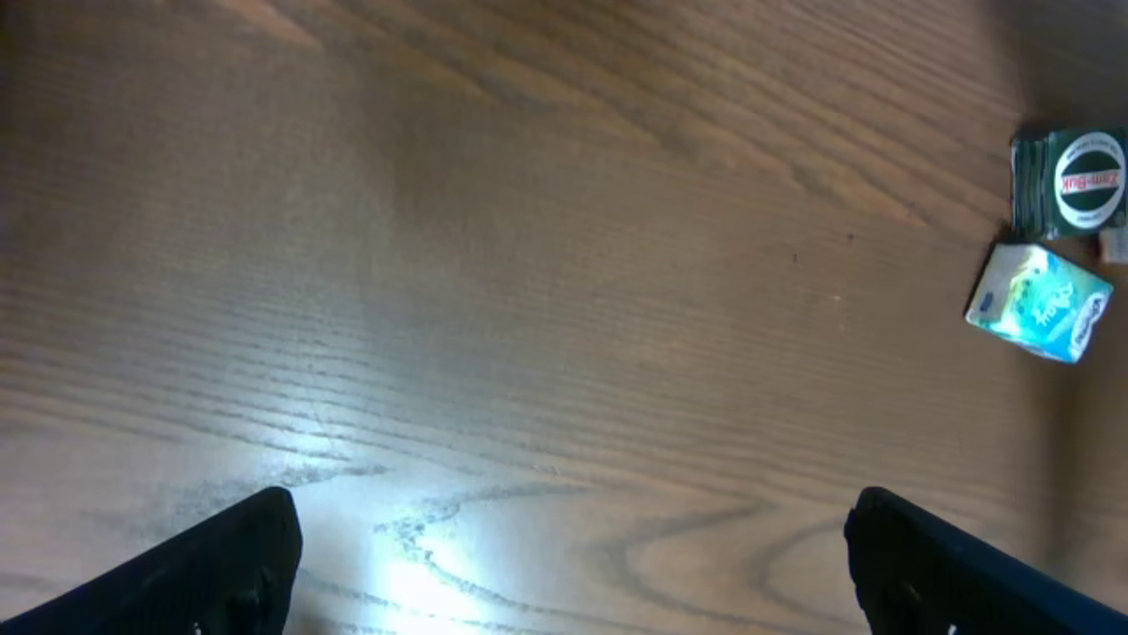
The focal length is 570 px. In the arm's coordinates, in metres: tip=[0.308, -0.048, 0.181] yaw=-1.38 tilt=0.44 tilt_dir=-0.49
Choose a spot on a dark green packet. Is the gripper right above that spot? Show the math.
Dark green packet: pixel (1067, 164)
Spot straight below the gripper: (452, 343)
Gap right in the image ≈ 0.360 m
Gap up in the image ≈ 0.098 m
Image right, in the arm's axes = (cos(yaw), sin(yaw)) = (cos(-1.38), sin(-1.38)) = (0.190, -0.982)
Image up, in the arm's axes = (-sin(yaw), cos(yaw)) = (0.982, 0.190)
Move = gap right * image right + gap up * image up = 0.360 * (0.190, -0.982) + 0.098 * (0.982, 0.190) = (0.165, -0.335) m
New position = tip + move = (0.308, -0.048) + (0.165, -0.335) = (0.473, -0.383) m
Distance to move = sqrt(0.165^2 + (-0.335)^2) = 0.373 m
Lined up (within 0.02 m)? 0.373 >= 0.02, so no
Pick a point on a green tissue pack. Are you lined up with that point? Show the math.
Green tissue pack: pixel (1040, 298)
Spot straight below the gripper: (452, 343)
Gap right in the image ≈ 0.352 m
Gap up in the image ≈ 0.019 m
Image right, in the arm's axes = (cos(yaw), sin(yaw)) = (cos(-1.38), sin(-1.38)) = (0.190, -0.982)
Image up, in the arm's axes = (-sin(yaw), cos(yaw)) = (0.982, 0.190)
Move = gap right * image right + gap up * image up = 0.352 * (0.190, -0.982) + 0.019 * (0.982, 0.190) = (0.086, -0.342) m
New position = tip + move = (0.308, -0.048) + (0.086, -0.342) = (0.394, -0.390) m
Distance to move = sqrt(0.086^2 + (-0.342)^2) = 0.353 m
Lined up (within 0.02 m)? 0.353 >= 0.02, so no
